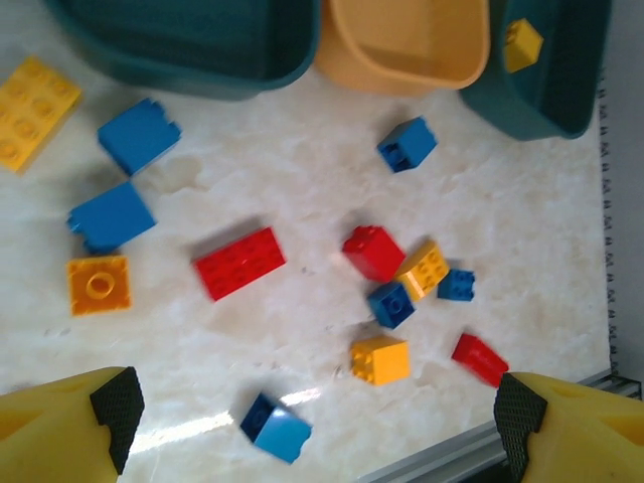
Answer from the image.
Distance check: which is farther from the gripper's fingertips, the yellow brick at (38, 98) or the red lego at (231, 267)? yellow brick
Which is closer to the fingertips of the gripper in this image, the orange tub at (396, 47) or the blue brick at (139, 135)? blue brick
